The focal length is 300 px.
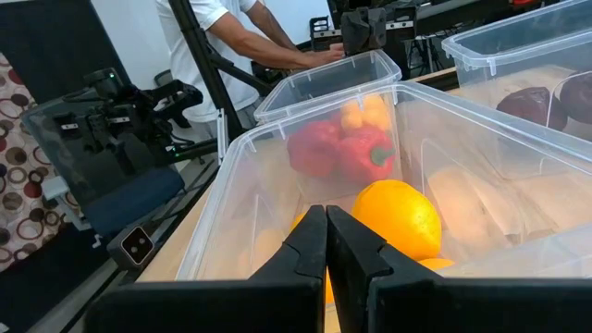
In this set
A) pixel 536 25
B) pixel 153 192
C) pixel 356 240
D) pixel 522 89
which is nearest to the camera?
pixel 356 240

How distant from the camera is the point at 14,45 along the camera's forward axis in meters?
1.89

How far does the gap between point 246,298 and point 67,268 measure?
100.99 inches

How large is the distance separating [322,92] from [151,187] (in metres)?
1.50

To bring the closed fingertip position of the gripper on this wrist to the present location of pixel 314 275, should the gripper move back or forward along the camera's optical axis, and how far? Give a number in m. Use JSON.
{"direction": "back", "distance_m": 0.049}

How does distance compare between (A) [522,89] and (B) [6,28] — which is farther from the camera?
(B) [6,28]

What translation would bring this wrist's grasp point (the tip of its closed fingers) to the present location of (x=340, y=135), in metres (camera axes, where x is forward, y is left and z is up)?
(0.214, -0.031, 0.053)

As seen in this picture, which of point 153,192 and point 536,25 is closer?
point 536,25

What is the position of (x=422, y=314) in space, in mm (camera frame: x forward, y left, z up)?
(39, -16, -20)

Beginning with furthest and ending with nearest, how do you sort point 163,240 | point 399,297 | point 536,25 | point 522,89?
point 163,240 → point 536,25 → point 522,89 → point 399,297

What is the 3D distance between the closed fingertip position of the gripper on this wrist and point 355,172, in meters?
0.24

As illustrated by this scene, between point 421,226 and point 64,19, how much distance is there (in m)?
2.86

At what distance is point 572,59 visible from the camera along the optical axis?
0.26 metres

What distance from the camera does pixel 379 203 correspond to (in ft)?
0.88

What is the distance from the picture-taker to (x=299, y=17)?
3219 mm

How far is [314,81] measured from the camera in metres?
0.59

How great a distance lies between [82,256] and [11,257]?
1.220 ft

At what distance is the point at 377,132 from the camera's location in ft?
1.07

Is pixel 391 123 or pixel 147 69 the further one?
pixel 147 69

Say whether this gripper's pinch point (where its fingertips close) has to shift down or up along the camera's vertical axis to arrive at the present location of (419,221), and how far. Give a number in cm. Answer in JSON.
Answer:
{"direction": "down", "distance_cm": 2.7}

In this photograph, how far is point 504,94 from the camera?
11.79 inches

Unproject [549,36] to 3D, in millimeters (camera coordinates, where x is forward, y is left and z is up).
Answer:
(400, -335, 177)

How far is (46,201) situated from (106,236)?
69.1cm

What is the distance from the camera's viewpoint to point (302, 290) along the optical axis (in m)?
0.04

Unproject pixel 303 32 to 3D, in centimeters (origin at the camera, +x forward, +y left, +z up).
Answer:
(330.1, -1.8, 149.1)

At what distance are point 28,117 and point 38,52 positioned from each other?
63.4 cm

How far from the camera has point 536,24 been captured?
0.40 m
